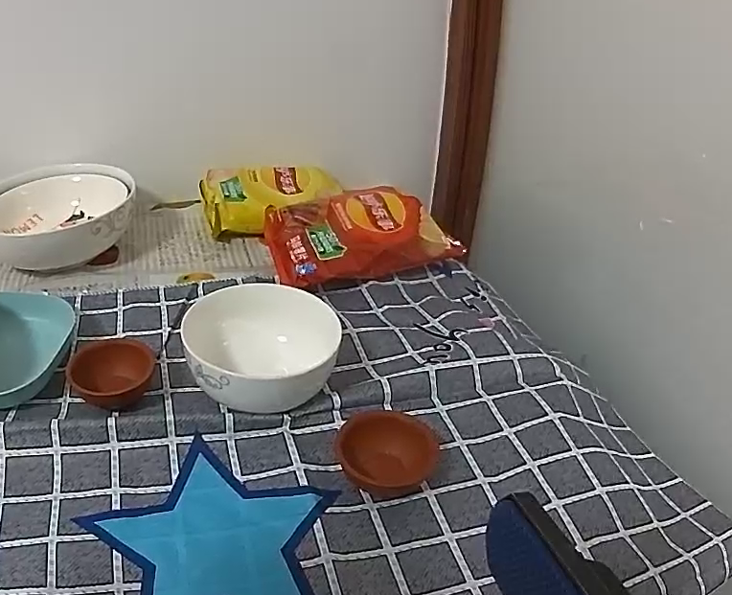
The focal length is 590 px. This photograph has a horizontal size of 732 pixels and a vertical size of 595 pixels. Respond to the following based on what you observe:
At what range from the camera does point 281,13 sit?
678mm

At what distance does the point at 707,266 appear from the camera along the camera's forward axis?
480 mm

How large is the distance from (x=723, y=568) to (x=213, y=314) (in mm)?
463

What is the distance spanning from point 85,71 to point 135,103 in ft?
0.25

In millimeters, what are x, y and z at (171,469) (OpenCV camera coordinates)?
(-135, 121, 388)

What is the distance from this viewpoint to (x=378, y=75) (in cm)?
76.7

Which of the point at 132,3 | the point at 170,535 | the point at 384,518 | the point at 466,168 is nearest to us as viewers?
the point at 170,535

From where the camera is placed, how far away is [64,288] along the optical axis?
537 mm

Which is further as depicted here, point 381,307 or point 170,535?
point 381,307

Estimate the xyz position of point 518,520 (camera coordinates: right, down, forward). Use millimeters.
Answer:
(30, 41, 104)

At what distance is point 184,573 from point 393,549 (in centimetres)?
13.3

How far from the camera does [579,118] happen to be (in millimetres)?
619

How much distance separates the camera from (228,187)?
66.3 cm

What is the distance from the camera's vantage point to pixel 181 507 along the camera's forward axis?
14.23 inches

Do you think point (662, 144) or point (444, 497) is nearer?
point (444, 497)

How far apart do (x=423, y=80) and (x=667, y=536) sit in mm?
643

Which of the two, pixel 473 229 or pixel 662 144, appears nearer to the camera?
pixel 662 144

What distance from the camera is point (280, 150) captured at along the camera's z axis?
2.534 ft

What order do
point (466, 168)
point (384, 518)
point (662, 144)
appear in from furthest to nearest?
point (466, 168)
point (662, 144)
point (384, 518)

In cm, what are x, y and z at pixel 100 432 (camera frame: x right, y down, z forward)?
(-18.9, 9.8, 38.6)

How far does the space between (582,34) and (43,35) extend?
620 millimetres

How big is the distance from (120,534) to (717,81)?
590mm

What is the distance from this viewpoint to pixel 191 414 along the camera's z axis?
17.02 inches
